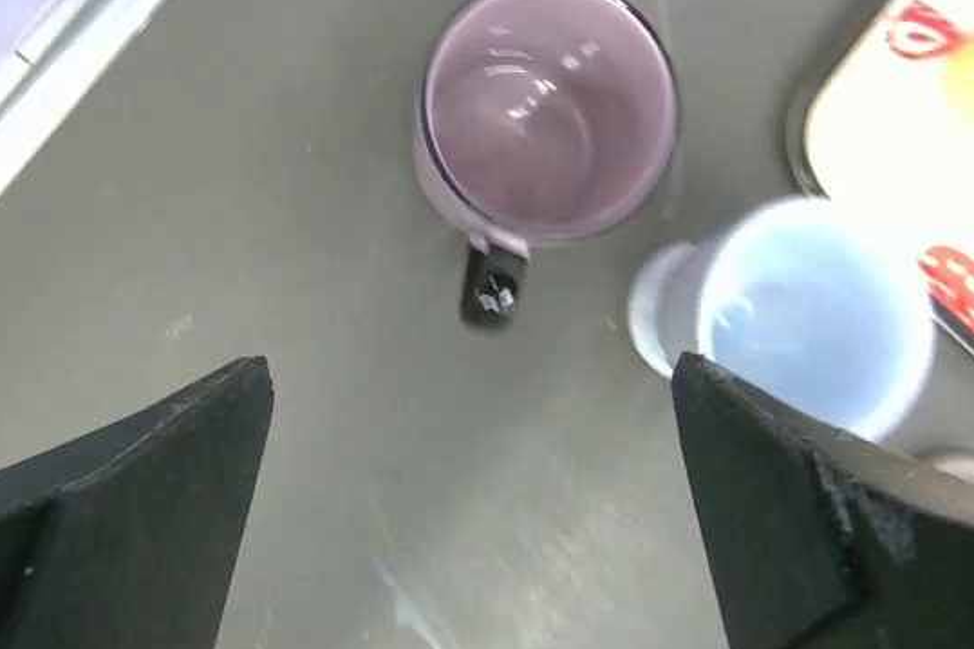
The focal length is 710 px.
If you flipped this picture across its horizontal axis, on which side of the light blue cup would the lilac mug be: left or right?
left
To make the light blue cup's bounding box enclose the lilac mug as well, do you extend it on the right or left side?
left
